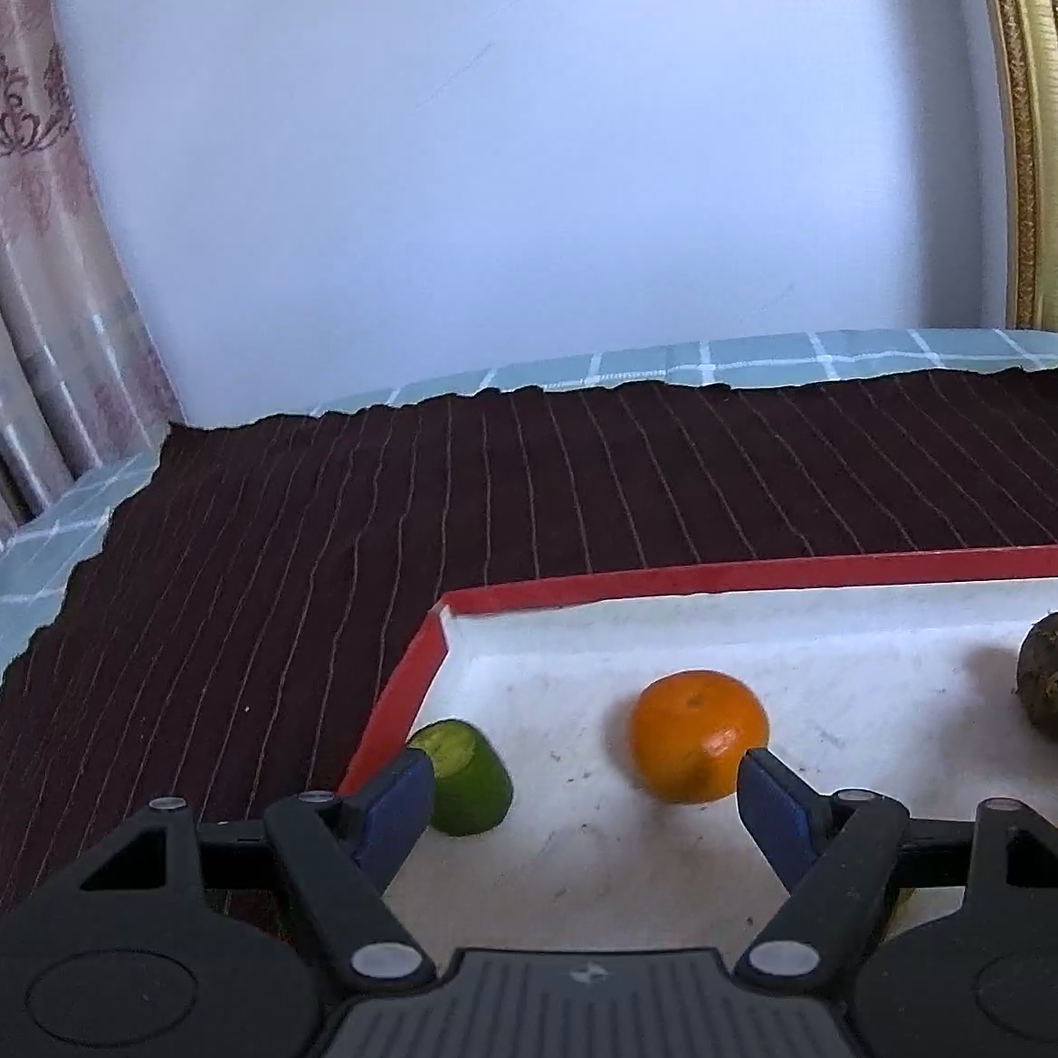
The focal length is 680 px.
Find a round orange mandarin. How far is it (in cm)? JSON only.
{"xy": [698, 736], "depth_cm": 19.4}
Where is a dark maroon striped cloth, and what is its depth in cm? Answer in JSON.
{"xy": [429, 505], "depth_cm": 38.8}
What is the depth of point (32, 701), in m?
0.311
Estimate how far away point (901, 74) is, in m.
0.493
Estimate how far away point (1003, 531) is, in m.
0.279
